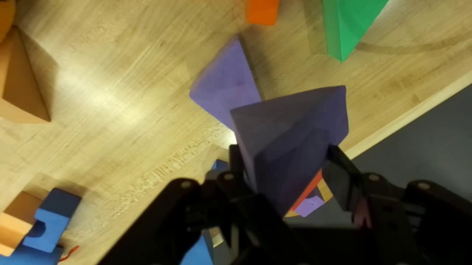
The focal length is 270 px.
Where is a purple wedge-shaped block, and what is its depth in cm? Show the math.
Position in the image: (223, 90)
Endpoints: (208, 112), (249, 66)
Size in the image = sqrt((249 - 208)**2 + (112 - 66)**2) = 62 px
Actual size ~ 6.2 cm
Distance = focal length * actual size / size in the image = 270 * 6.2 / 62 = 27.0 cm
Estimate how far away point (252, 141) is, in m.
0.133
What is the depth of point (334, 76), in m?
0.316
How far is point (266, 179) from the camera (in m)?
0.124
